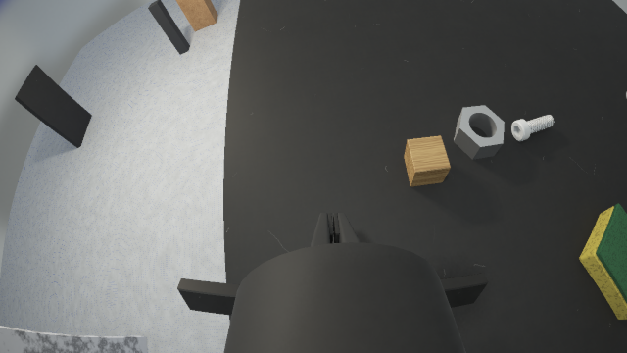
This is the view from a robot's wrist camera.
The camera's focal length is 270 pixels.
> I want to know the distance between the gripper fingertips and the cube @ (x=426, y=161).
8.3 centimeters
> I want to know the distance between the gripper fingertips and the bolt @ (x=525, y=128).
18.4 centimeters
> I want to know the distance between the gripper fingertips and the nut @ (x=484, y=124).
16.2 centimeters
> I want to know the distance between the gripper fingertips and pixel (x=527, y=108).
23.0 centimeters
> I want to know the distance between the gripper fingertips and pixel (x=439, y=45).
24.4 centimeters
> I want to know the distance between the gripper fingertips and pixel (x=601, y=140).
30.5 centimeters
